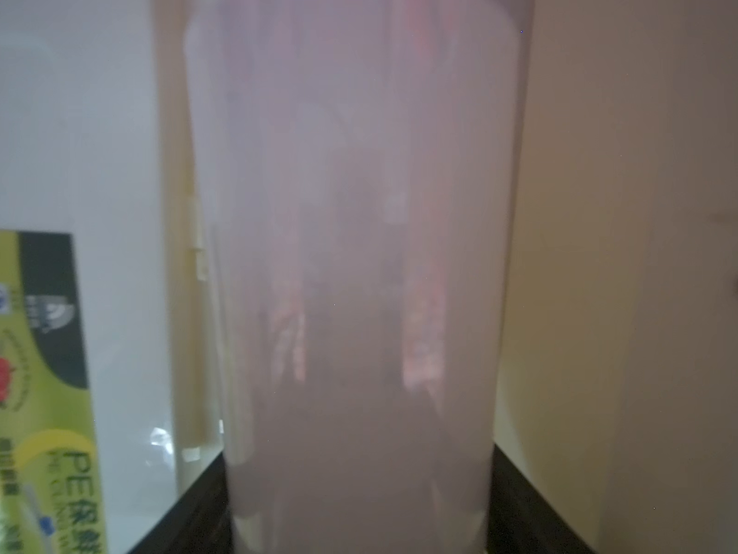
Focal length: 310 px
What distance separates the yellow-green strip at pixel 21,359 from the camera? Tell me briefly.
Roughly 9.3 centimetres from the viewpoint.
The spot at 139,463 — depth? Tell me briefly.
I'd estimate 10.3 centimetres.
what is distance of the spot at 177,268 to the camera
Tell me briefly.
About 9.5 centimetres.
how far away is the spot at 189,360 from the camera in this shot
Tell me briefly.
I'd say 9.9 centimetres.
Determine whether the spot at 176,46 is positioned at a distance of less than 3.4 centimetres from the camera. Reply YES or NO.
NO.
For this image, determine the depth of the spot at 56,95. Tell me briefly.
The camera is 8.4 centimetres from the spot at 56,95.
